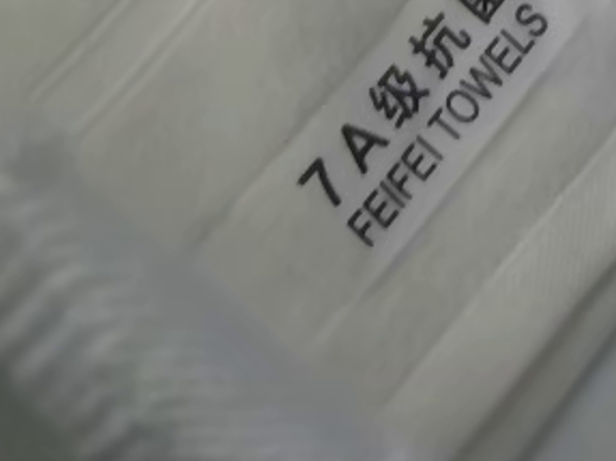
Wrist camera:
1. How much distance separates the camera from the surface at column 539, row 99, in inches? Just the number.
10.0
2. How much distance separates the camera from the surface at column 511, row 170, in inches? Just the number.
10.0
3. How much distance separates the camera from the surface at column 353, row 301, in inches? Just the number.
9.7
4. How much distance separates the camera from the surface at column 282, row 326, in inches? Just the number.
9.6
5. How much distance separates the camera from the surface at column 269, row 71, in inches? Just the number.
9.7
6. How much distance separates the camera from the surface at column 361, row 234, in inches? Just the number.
9.7
